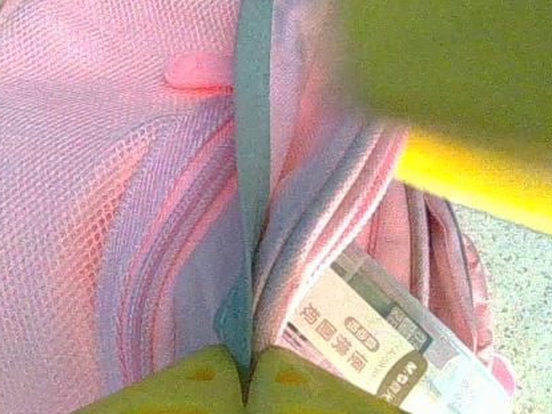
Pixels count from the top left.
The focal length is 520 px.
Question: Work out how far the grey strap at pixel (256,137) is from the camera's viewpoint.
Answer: The camera is 118 millimetres from the grey strap at pixel (256,137).

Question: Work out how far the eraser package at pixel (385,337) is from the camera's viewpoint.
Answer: The camera is 165 millimetres from the eraser package at pixel (385,337).

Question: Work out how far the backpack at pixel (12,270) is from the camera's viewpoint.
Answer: The camera is 137 millimetres from the backpack at pixel (12,270).

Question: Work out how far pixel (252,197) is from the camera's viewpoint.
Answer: The camera is 107 millimetres from pixel (252,197).

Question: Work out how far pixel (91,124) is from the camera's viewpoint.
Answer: The camera is 154 millimetres from pixel (91,124).

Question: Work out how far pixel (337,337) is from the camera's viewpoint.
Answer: The camera is 163 millimetres from pixel (337,337).

